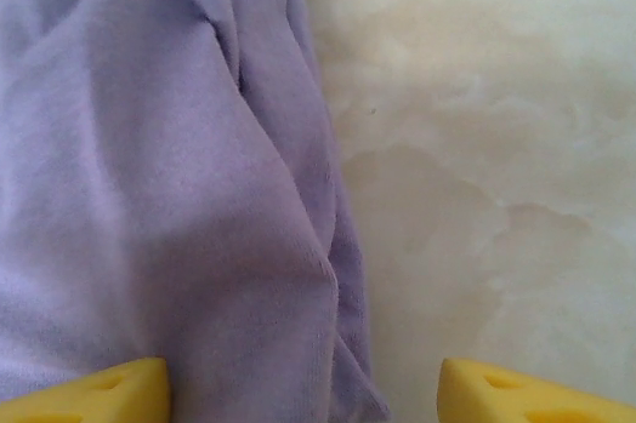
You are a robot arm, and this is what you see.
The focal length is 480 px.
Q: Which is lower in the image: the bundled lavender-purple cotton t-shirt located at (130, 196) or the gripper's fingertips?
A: the gripper's fingertips
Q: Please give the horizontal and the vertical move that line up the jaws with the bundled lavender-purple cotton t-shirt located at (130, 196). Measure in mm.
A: left: 34mm and up: 33mm
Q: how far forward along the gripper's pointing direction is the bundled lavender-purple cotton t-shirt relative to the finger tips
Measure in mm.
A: 16mm
